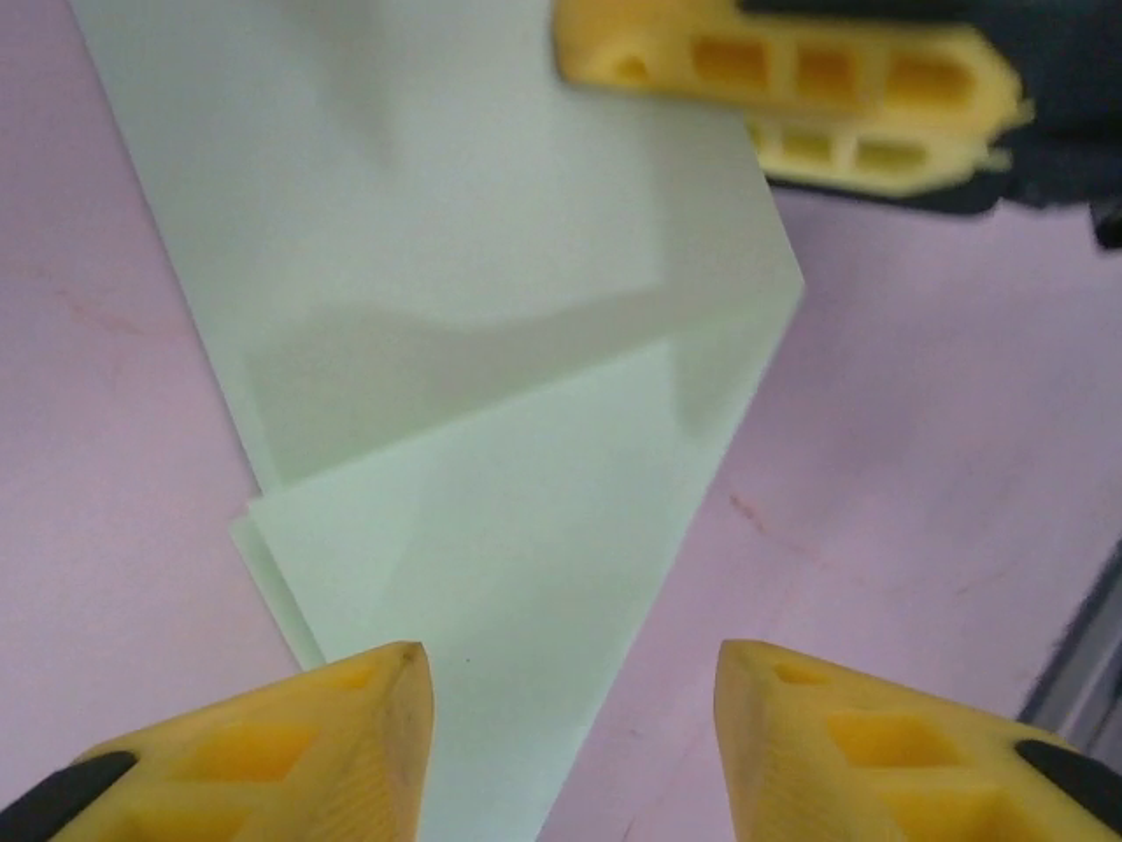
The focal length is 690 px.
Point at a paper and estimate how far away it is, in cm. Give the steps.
Location: (411, 395)
Edges: (243, 438), (796, 269)
Size in the image = √((796 - 243)² + (438 - 269)²) = 578 px
True size ≈ 10.2 cm
Depth = focal length × true size / size in the image = 690 × 10.2 / 578 = 12.2 cm
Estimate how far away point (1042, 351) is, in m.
0.234
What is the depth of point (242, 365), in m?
0.128
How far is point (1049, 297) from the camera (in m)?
0.238
